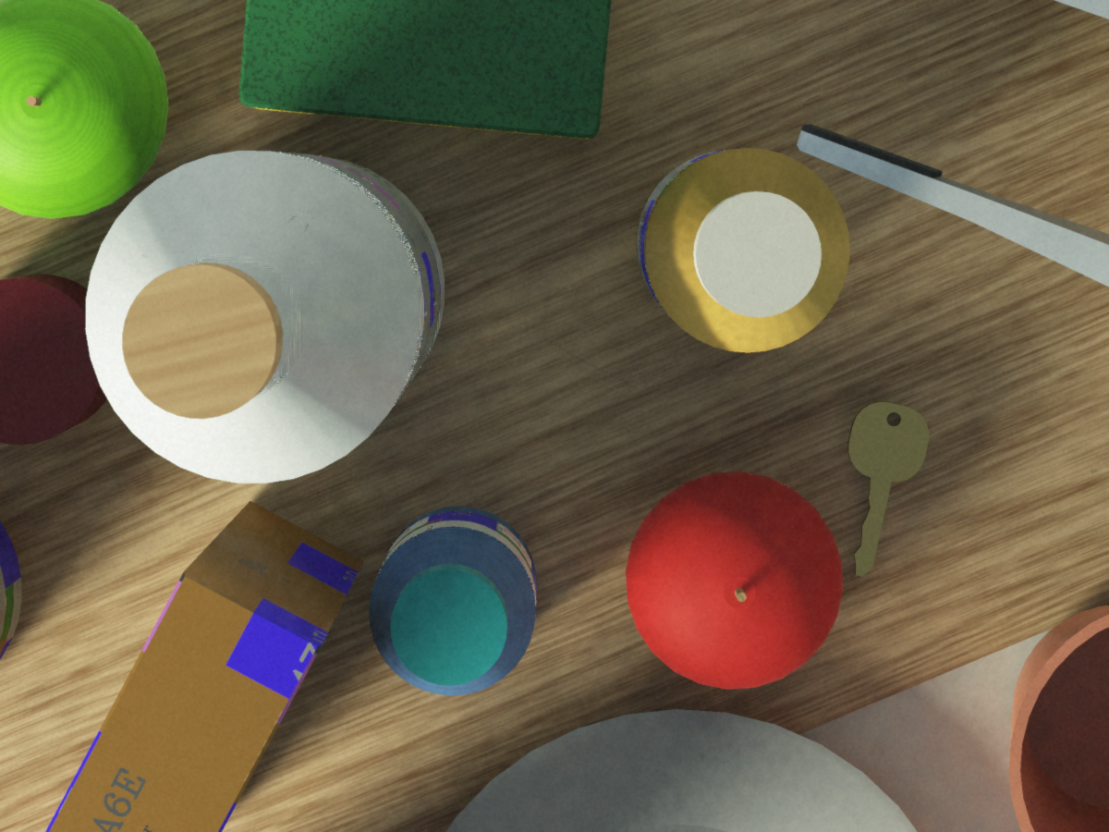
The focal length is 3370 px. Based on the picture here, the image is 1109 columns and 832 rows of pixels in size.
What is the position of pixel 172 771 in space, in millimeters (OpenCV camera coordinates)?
(-89, 83, 789)

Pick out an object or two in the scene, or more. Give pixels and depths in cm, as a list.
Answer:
- bottle [743, 249]: 80.6 cm

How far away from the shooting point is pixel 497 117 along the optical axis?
91.5 centimetres

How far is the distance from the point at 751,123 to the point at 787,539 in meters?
0.123

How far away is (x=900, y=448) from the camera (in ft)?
3.131

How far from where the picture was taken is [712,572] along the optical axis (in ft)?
2.971

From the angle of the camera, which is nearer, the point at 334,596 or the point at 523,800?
the point at 334,596

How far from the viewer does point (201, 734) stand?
0.788 meters

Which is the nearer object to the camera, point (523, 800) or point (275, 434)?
point (275, 434)

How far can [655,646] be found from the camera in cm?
92.3

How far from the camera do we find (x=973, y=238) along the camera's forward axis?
95.4 centimetres

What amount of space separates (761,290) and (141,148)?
7.73 inches

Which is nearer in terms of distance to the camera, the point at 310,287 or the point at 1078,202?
the point at 310,287

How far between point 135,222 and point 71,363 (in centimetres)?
16.4

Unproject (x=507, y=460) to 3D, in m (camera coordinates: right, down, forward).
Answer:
(-0.013, 0.013, 0.958)

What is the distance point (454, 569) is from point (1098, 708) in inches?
8.18

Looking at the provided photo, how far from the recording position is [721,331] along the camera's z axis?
2.762 feet

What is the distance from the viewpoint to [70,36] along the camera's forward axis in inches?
35.33
